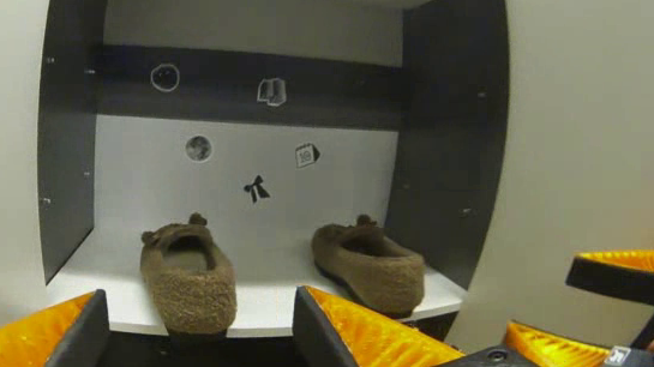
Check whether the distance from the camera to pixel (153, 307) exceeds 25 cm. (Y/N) Y
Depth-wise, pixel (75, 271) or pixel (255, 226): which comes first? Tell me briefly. Pixel (75, 271) sits closer.
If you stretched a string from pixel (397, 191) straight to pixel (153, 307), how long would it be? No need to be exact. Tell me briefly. Looks like 43 cm.
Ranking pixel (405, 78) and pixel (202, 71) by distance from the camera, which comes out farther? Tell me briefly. pixel (405, 78)
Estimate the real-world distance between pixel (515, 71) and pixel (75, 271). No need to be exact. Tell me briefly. About 57 cm, straight-line.
